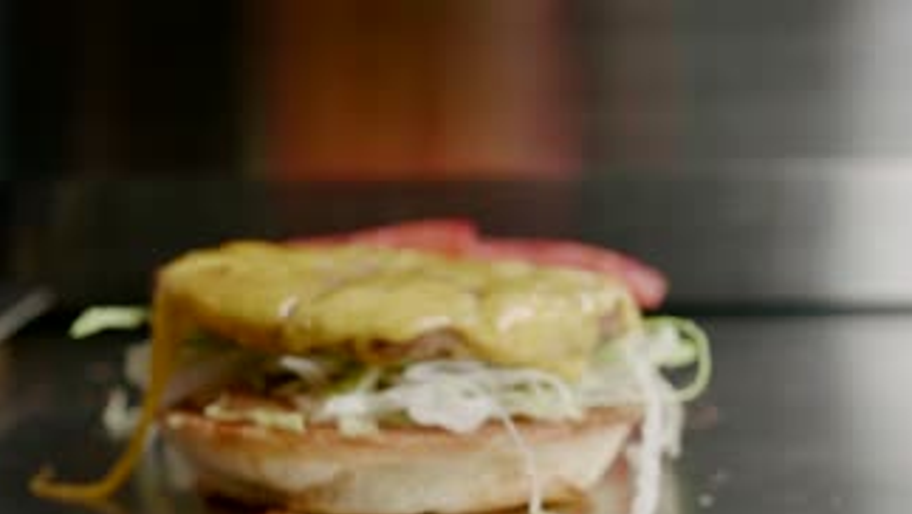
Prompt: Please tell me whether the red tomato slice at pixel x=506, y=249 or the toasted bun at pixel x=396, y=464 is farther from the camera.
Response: red tomato slice

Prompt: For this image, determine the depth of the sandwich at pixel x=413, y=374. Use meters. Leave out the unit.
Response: 0.581

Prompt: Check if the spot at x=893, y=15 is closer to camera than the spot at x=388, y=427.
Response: no

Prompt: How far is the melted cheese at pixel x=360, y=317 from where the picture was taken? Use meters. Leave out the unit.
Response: 0.569

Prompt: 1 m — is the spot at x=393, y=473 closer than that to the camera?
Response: yes

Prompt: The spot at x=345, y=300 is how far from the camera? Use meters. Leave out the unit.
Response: 0.574

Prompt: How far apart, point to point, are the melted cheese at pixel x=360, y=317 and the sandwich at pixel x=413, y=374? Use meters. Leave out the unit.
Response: 0.020

